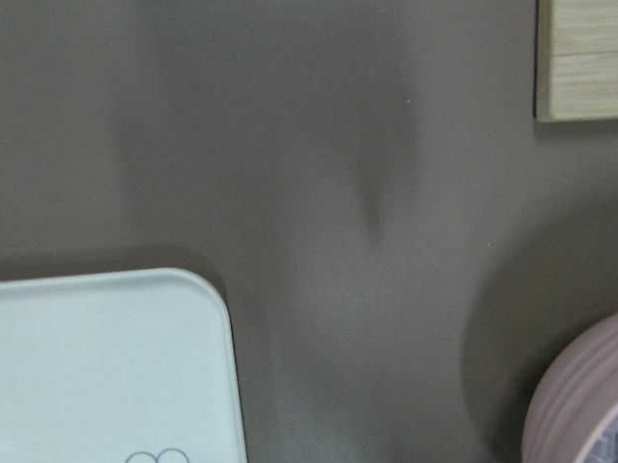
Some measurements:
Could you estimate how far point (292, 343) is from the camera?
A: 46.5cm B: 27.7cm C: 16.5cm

B

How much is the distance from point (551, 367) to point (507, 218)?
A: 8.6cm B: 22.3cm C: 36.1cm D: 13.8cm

A

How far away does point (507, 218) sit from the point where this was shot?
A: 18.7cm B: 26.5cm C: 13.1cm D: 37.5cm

B

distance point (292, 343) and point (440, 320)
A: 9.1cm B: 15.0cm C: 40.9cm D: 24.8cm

A

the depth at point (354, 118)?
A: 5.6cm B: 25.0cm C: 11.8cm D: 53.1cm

B

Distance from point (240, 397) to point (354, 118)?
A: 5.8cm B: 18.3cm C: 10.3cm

B

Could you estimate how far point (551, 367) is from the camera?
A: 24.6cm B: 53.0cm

A

